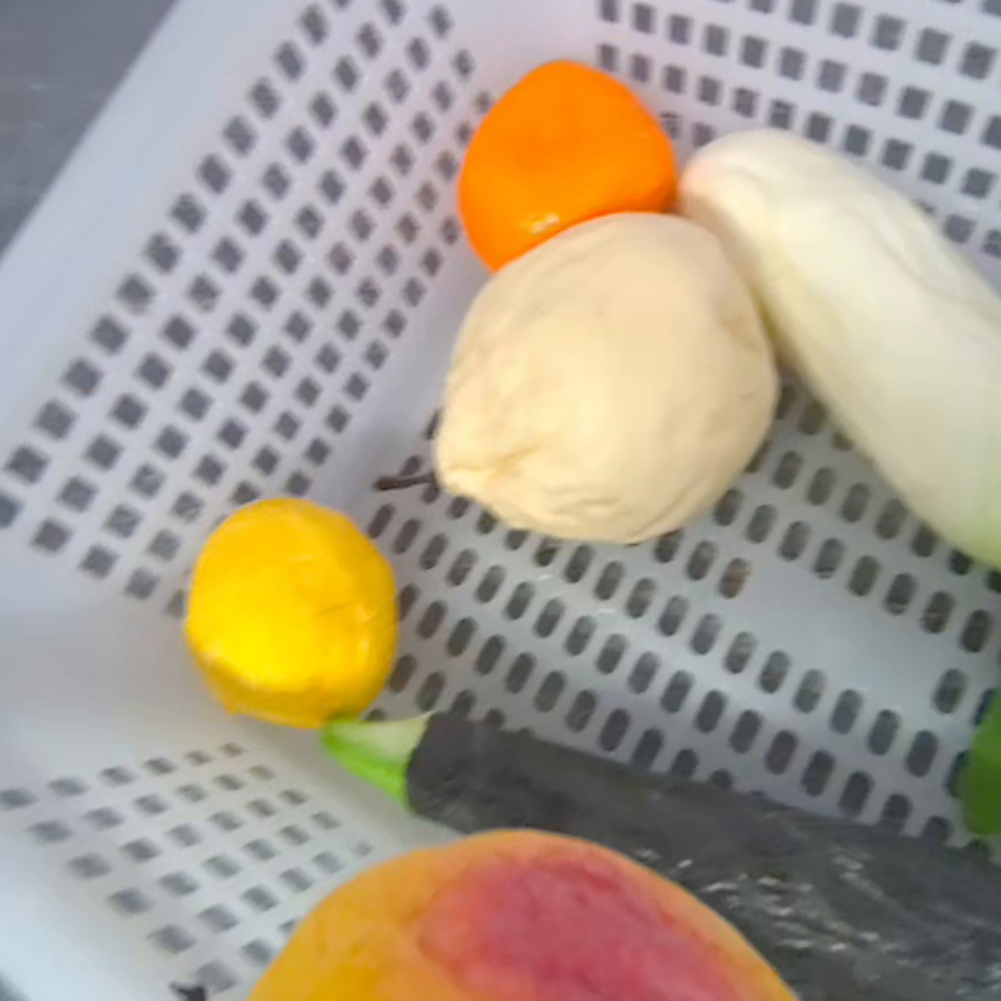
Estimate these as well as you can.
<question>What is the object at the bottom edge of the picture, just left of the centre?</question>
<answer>A yellow and red mango-like fruit</answer>
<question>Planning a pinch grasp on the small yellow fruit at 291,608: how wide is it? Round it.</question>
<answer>That'd be about 5 centimetres.</answer>
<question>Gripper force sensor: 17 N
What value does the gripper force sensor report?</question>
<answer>17 N</answer>
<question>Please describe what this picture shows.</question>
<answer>The picture shows a white perforated plastic basket containing assorted items resembling fruit and vegetables, including an orange one, a yellow one, a large cream-coloured one, a long pale one, a long dark one with a green end, and a yellow and red one.</answer>
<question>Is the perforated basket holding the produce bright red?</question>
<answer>No, the perforated basket is white.</answer>
